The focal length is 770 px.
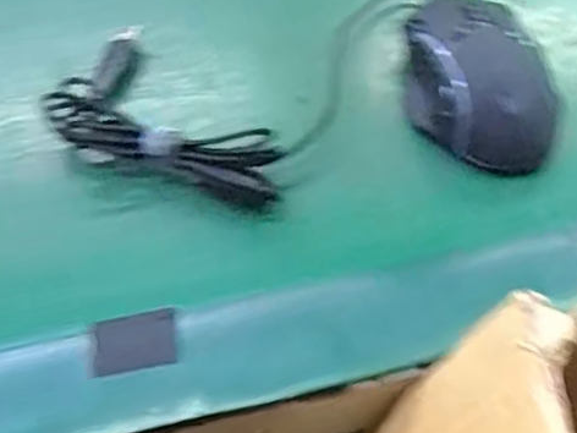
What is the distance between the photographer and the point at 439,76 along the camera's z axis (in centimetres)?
38.8

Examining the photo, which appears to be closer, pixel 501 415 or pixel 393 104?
pixel 501 415

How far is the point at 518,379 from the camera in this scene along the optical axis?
25.6 centimetres

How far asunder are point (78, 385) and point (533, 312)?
0.599 ft

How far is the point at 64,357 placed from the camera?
0.323 m

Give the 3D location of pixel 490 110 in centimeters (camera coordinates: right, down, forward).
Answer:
(9.8, -5.1, 36.7)

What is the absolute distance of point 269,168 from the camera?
375 millimetres

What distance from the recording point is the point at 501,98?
365mm

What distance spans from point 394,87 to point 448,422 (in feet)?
0.600

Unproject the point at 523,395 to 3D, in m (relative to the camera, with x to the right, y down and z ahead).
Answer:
(0.079, 0.060, 0.254)

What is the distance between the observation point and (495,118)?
0.367 metres

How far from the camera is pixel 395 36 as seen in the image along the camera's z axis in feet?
1.371

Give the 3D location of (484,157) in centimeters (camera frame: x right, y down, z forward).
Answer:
(9.7, -2.9, 37.2)

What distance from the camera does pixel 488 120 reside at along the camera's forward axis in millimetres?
367

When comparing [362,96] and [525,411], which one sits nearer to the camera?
[525,411]

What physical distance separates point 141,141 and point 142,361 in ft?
0.352

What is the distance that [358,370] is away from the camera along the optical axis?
31.2 cm

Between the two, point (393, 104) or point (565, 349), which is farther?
point (393, 104)

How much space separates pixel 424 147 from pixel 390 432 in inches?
5.53

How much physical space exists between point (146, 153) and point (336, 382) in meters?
0.144
